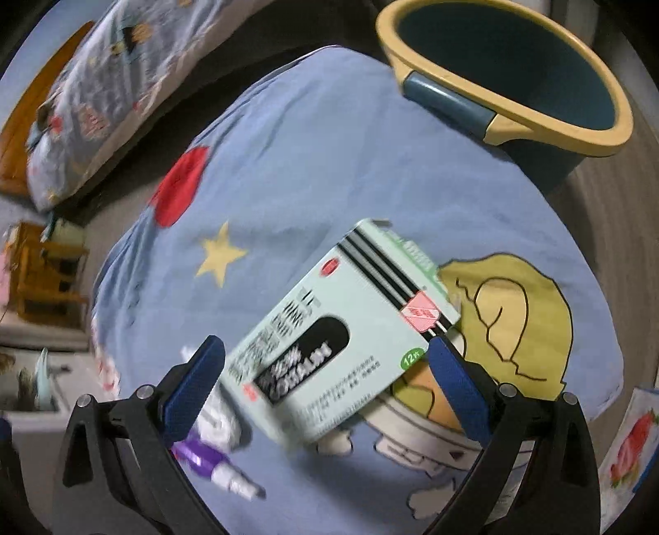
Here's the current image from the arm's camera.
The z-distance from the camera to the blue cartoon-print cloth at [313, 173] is 0.17 m.
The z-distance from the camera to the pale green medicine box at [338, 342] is 0.12 m.
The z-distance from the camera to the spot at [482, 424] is 0.06 m.
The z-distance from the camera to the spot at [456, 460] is 0.10 m.
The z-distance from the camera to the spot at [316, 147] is 0.17 m.
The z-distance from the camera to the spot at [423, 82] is 0.13 m.
